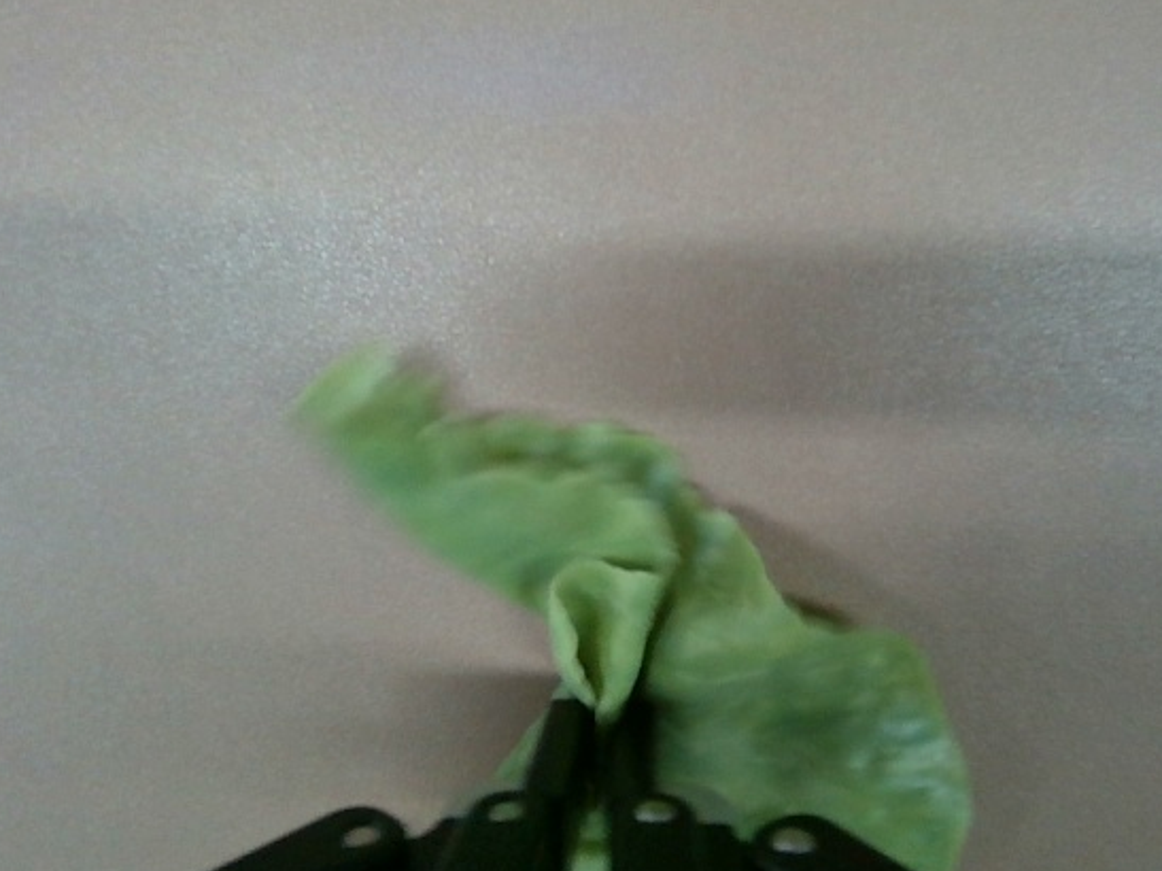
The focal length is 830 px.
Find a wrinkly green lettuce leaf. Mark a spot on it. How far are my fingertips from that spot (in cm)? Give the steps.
Where the fingertips would meet: at (600, 775), depth ≈ 16.4 cm
Wrinkly green lettuce leaf: at (784, 714), depth ≈ 15.2 cm
Forward = object depth - fingertip depth = 15.2 - 16.4 = -1.2 cm
Right of the fingertips ≈ 3.5 cm
Down from the fingertips ≈ -1.6 cm
Distance = √(forward² + right² + down²) = √((-1.2)² + 3.5² + (-1.6)²) = 4.0 cm
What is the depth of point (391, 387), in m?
0.150
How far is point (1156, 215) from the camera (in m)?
0.141
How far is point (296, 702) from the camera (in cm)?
16.3
